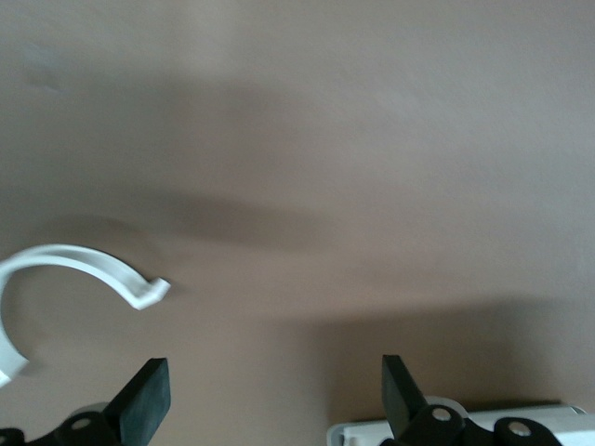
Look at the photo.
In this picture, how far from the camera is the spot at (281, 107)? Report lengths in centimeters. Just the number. 27.7
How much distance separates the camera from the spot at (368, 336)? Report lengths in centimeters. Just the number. 35.6
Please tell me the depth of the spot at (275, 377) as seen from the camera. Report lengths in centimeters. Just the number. 37.1
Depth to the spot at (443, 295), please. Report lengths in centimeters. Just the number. 34.2
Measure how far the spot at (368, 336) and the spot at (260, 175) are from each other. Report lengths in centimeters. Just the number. 19.1
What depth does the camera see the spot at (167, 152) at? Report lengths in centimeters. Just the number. 28.7
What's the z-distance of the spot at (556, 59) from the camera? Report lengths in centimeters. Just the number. 27.1
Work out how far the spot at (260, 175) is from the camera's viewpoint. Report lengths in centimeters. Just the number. 29.6
